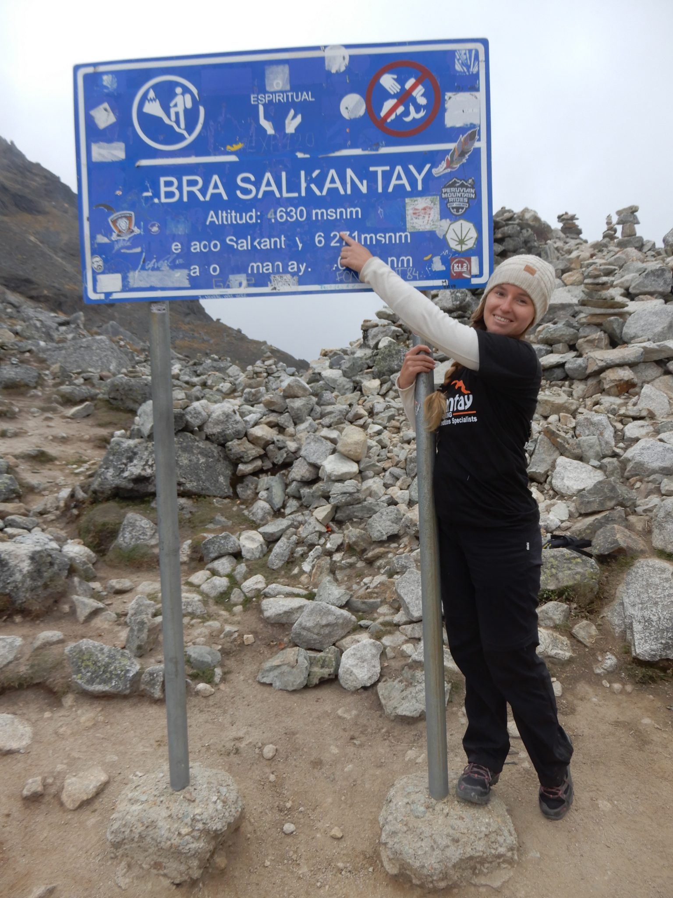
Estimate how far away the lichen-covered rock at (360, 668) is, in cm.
367.6
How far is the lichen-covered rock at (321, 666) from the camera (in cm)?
374.0
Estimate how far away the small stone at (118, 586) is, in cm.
468.4
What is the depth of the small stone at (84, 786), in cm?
282.4
